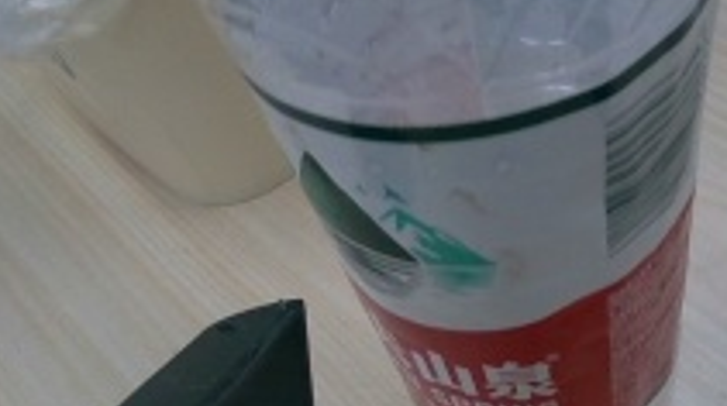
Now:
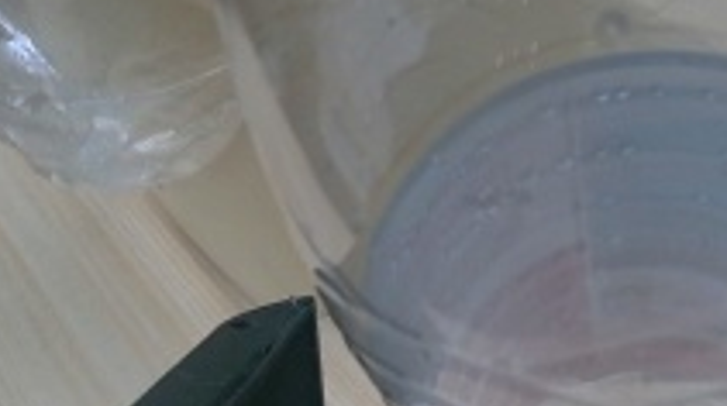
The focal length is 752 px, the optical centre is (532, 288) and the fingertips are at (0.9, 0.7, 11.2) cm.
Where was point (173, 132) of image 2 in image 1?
out of view
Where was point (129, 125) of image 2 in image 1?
out of view
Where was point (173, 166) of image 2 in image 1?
[72, 26]
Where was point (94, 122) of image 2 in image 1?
out of view
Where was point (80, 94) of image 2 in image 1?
out of view
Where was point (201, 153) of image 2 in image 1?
[99, 12]
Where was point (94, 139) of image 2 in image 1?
out of view
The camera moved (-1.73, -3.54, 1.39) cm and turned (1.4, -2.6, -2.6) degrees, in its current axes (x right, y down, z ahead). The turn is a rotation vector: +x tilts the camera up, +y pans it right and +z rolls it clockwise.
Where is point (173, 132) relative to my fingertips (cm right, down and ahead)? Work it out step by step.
Same point in image 1: out of view, so can't triangulate
Depth ≈ 16.5 cm
Right of the camera = (x − centre x) × depth ÷ focal length = (173 − 532) × 16.5 ÷ 752 = -7.9 cm
Down from the camera = (y − centre y) × depth ÷ focal length = (132 − 288) × 16.5 ÷ 752 = -3.4 cm
Offset = (right, down, depth) − fingertips = (-7.9, -3.4, 16.5) − (0.9, 0.7, 11.2) = (-8.8, -4.1, 5.3) cm
Between the fingers? no
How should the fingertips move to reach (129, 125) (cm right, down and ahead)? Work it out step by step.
Same point in image 1: out of view, so can't triangulate
Depth ≈ 16.3 cm
Right of the camera = (x − centre x) × depth ÷ focal length = (129 − 532) × 16.3 ÷ 752 = -8.7 cm
Down from the camera = (y − centre y) × depth ÷ focal length = (125 − 288) × 16.3 ÷ 752 = -3.5 cm
Offset = (right, down, depth) − fingertips = (-8.7, -3.5, 16.3) − (0.9, 0.7, 11.2) = (-9.6, -4.2, 5.1) cm
Between the fingers? no
